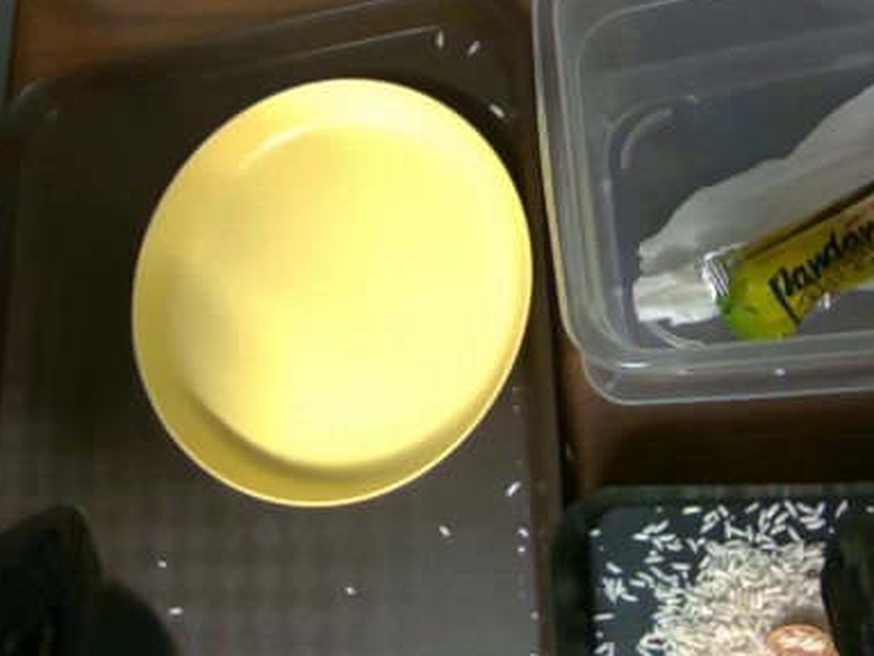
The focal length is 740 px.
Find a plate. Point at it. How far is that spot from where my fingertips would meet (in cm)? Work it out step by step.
Where the fingertips would meet: at (449, 573), depth ≈ 9.5 cm
Plate: at (333, 279), depth ≈ 33.3 cm
Forward = object depth - fingertip depth = 33.3 - 9.5 = 23.8 cm
Right of the fingertips ≈ -5.3 cm
Down from the fingertips ≈ -4.5 cm
Straight-line distance = √(forward² + right² + down²) = √(23.8² + (-5.3)² + (-4.5)²) = 24.8 cm
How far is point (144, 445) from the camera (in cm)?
34.6
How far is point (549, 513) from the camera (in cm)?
28.8
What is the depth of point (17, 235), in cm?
39.2
